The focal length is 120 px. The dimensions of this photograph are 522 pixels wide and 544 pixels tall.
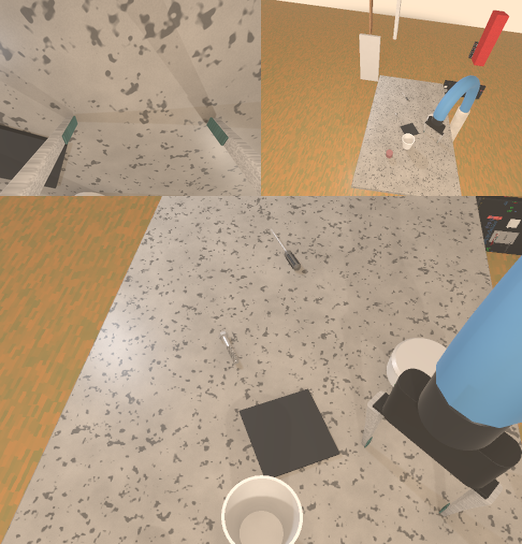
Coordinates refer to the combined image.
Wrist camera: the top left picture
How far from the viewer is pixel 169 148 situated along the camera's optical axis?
11.8cm

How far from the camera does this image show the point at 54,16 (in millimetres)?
62

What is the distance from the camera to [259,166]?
6.1cm

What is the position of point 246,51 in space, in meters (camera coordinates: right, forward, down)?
(0.067, 0.070, -0.027)

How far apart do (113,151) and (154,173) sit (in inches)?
2.40

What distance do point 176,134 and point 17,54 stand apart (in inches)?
5.06

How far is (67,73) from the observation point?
3.09 inches

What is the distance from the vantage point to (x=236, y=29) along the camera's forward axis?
0.064 m

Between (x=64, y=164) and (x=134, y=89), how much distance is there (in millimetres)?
121

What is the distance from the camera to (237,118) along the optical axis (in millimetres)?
96

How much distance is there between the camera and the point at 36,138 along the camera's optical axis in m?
0.108

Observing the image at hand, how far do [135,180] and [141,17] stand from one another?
0.564 feet

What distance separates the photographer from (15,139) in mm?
108

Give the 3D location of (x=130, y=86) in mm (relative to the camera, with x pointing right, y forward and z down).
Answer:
(0, 83, -8)
